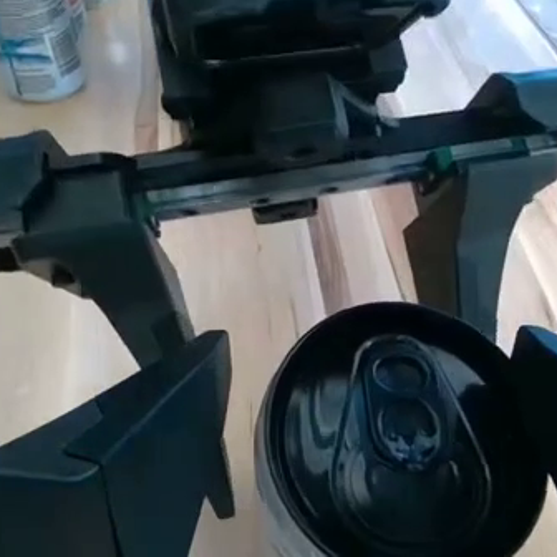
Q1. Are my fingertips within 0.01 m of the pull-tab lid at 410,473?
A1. no

